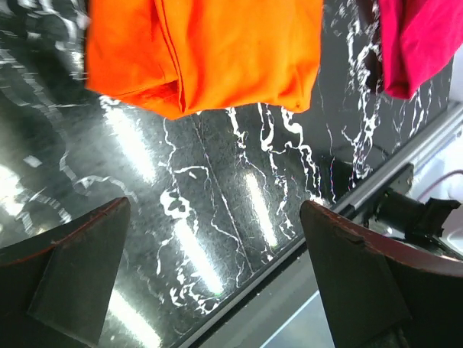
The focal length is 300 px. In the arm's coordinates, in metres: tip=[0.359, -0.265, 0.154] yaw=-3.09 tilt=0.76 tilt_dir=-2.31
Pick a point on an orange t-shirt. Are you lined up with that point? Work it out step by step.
Orange t-shirt: at (203, 42)
Going straight down, the gripper lands at: (128, 142)
Error right in the picture ≈ 0.058 m
Error up in the picture ≈ 0.080 m
Picture right, in the arm's axes = (cos(yaw), sin(yaw)) = (cos(-3.09), sin(-3.09)) = (-0.999, -0.052)
Picture up, in the arm's axes = (-sin(yaw), cos(yaw)) = (0.052, -0.999)
Move = error right × picture right + error up × picture up = 0.058 × (-0.999, -0.052) + 0.080 × (0.052, -0.999) = (-0.054, -0.083) m
Target = tip + move = (0.359, -0.265) + (-0.054, -0.083) = (0.305, -0.348) m
Distance to move = √((-0.054)² + (-0.083)²) = 0.099 m
Lined up (within 0.02 m)? 0.099 ≥ 0.02, so no
